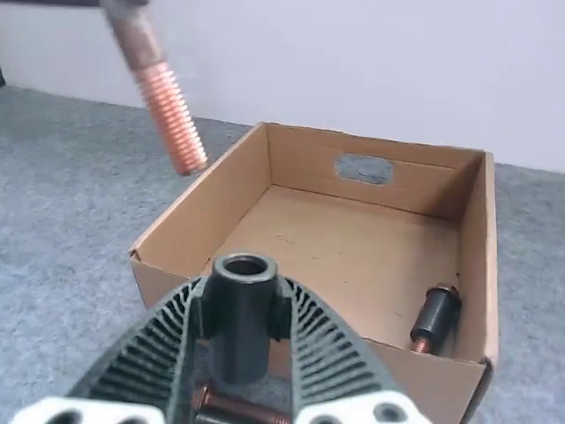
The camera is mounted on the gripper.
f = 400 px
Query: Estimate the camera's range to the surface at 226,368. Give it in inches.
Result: The camera is 4.6in from the surface at 226,368.
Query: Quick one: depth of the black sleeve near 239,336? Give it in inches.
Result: Its depth is about 4.4in.
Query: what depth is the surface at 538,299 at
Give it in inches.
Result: It's 10.6in away.
